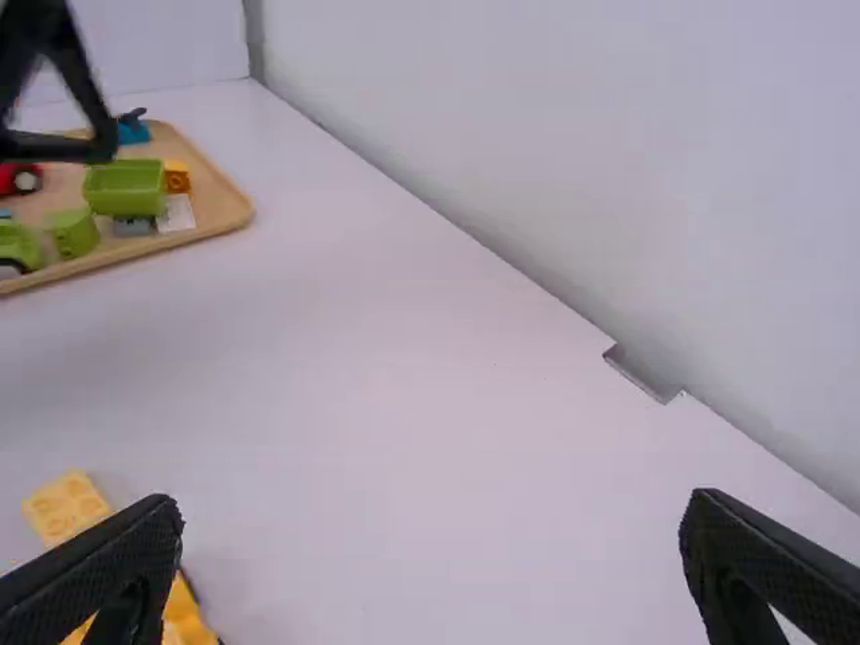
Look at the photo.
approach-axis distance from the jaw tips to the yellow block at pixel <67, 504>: 14.5 cm.
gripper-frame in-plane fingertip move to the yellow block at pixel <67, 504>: Left 20.1 cm, down 13.9 cm.
